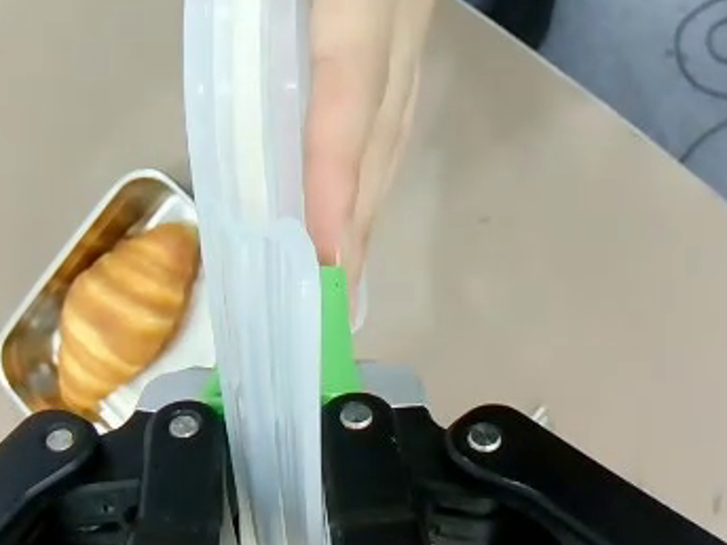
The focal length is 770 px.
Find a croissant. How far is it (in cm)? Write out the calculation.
Location: (123, 313)
Edge pixels: (84, 270), (162, 348)
Size in pixels = √((162 - 84)² + (348 - 270)²) = 110 px
True size ≈ 6.9 cm
Depth = focal length × true size / size in pixels = 770 × 6.9 / 110 = 48.3 cm
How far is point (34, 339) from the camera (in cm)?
50.2
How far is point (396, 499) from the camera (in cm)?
9.0
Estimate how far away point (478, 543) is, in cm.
9.9
